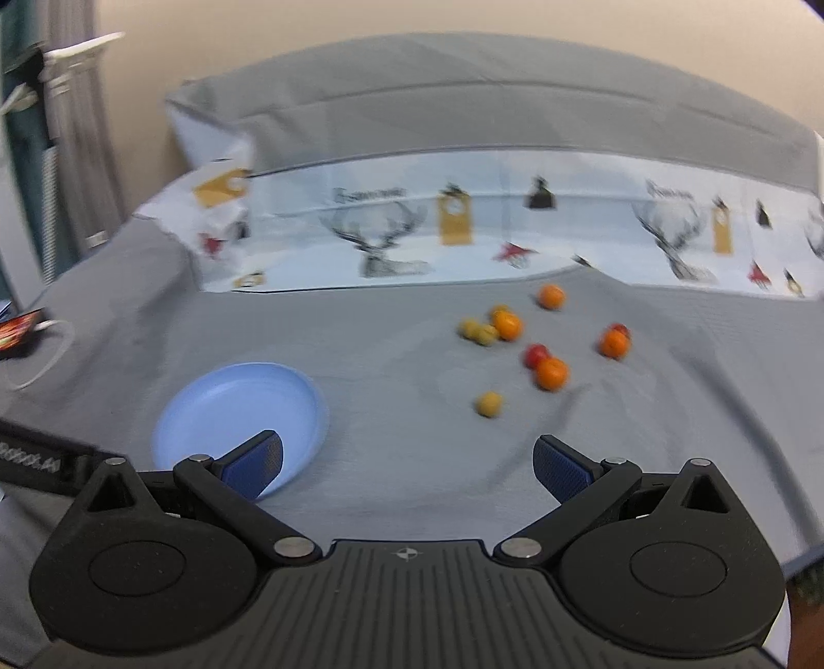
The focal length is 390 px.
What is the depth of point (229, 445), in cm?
36.1
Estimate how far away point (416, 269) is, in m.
0.643
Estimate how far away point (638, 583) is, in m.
0.043
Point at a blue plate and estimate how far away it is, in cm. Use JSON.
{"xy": [233, 403], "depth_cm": 40.6}
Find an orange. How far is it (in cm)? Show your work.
Position in the image: (550, 372)
Edge pixels: (551, 357), (551, 390)
Size in the image = 390 − 357 = 33 px
Physical size ≈ 3.7 cm
Depth = focal length × physical size / size in the image = 390 × 3.7 / 33 = 43.7 cm
